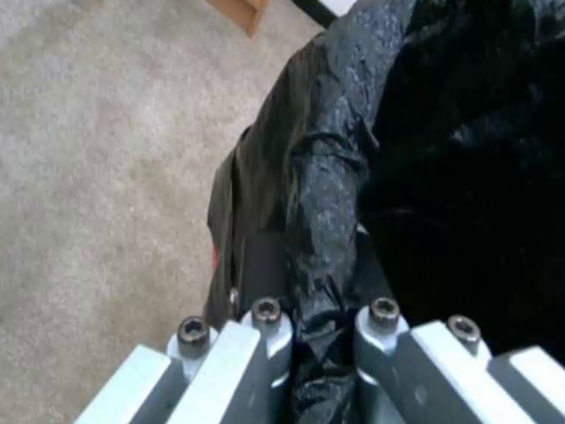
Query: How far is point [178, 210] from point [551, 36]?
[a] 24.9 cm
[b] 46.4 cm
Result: b
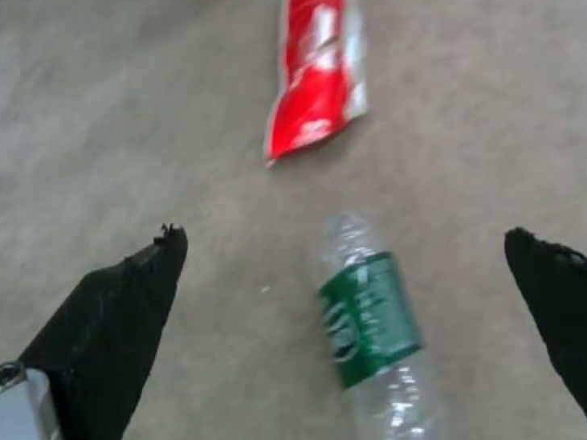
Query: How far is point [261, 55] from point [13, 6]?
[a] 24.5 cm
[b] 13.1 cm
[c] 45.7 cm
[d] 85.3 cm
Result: a
